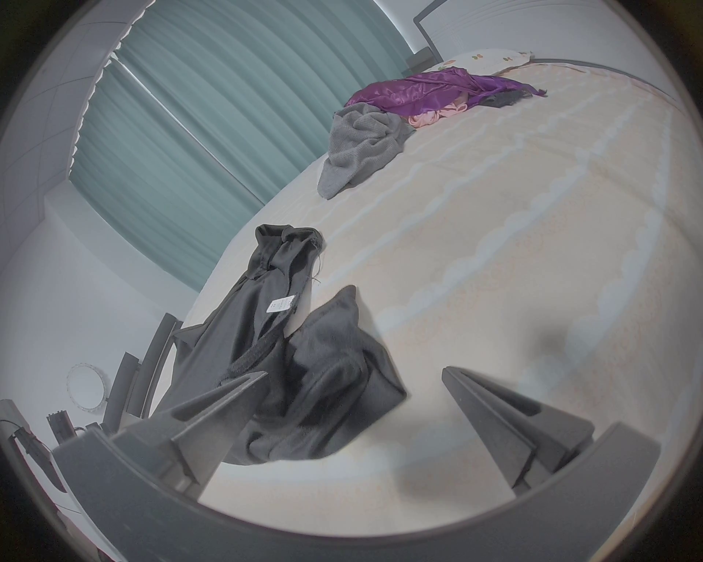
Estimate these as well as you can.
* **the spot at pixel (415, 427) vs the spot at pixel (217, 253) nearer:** the spot at pixel (415, 427)
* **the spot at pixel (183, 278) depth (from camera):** 190.0 centimetres
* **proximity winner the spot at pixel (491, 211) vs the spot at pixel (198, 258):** the spot at pixel (491, 211)
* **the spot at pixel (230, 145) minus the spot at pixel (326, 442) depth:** 102.2 centimetres
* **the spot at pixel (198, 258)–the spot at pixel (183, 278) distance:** 48.5 centimetres
